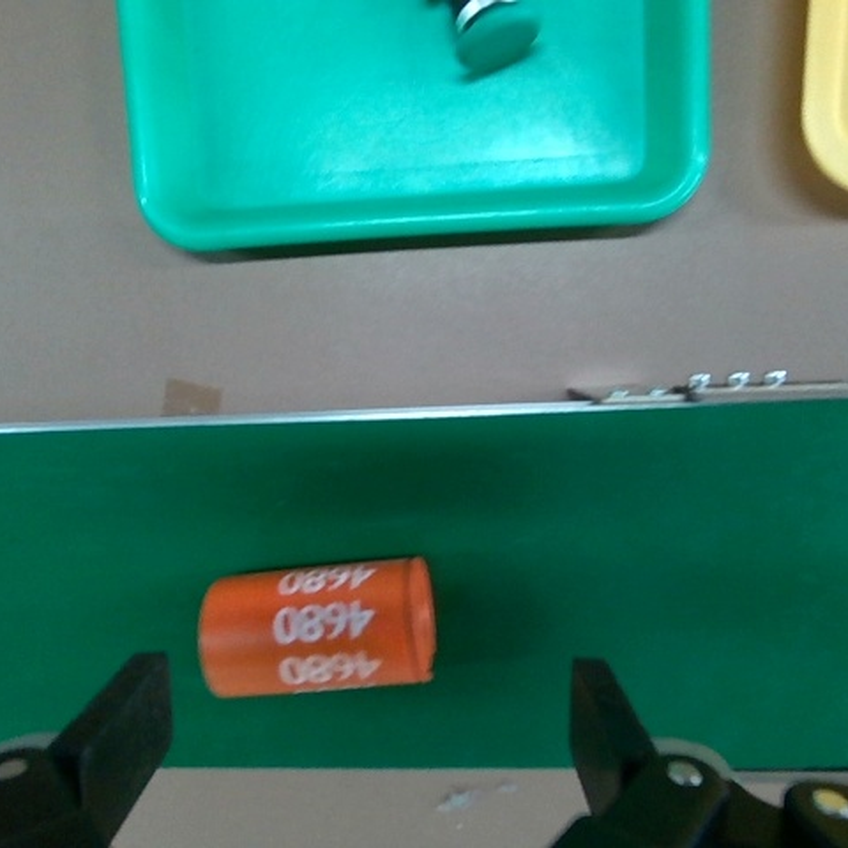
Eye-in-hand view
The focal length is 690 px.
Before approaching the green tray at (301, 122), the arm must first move four centimetres left and eighteen centimetres up.
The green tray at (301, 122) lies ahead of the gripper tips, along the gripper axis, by eighteen centimetres.
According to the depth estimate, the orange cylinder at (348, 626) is twenty-three centimetres from the camera.
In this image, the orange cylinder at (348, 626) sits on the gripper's left.
